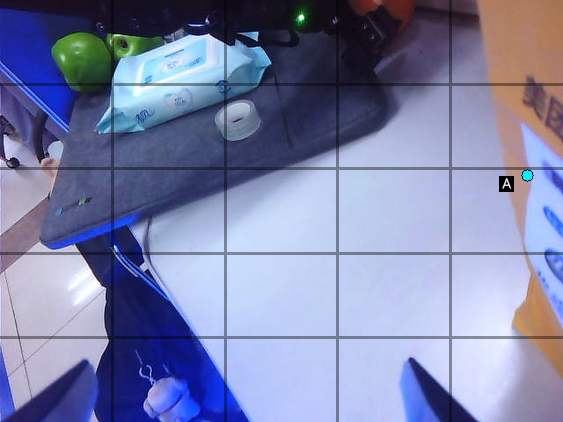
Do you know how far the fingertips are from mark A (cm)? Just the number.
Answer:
9.2
